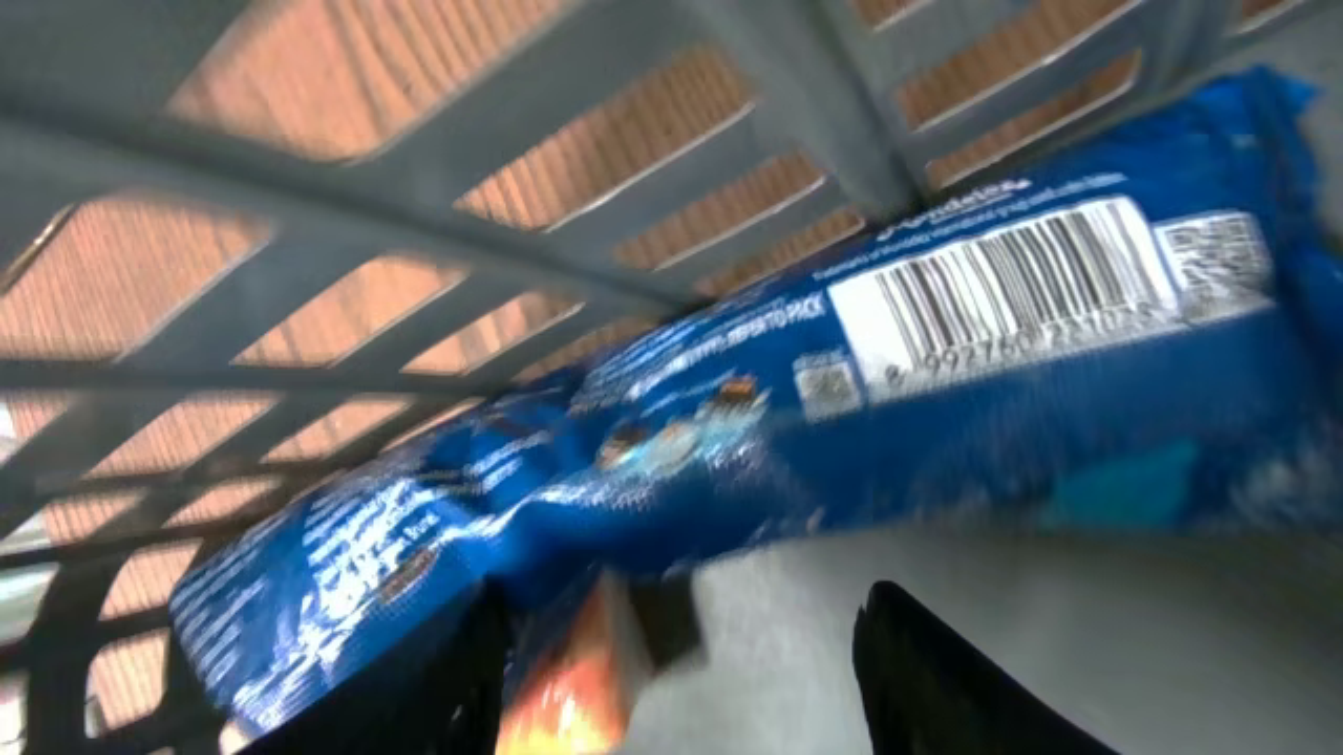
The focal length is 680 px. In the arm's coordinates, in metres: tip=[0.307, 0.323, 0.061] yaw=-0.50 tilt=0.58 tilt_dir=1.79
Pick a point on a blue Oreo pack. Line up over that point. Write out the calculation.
Blue Oreo pack: at (897, 401)
Going straight down, the gripper lands at: (755, 545)
Gap right in the image ≈ 0.029 m
Gap up in the image ≈ 0.032 m
Image right, in the arm's axes = (cos(yaw), sin(yaw)) = (cos(-0.50), sin(-0.50)) = (0.878, -0.479)
Image up, in the arm's axes = (-sin(yaw), cos(yaw)) = (0.479, 0.878)
Move = gap right · image right + gap up · image up = 0.029 · (0.878, -0.479) + 0.032 · (0.479, 0.878) = (0.041, 0.014) m
Goal = tip + move = (0.307, 0.323) + (0.041, 0.014) = (0.348, 0.337) m
Distance to move = √(0.041² + 0.014²) = 0.043 m
Lined up already (within 0.02 m)? 0.043 ≥ 0.02, so no
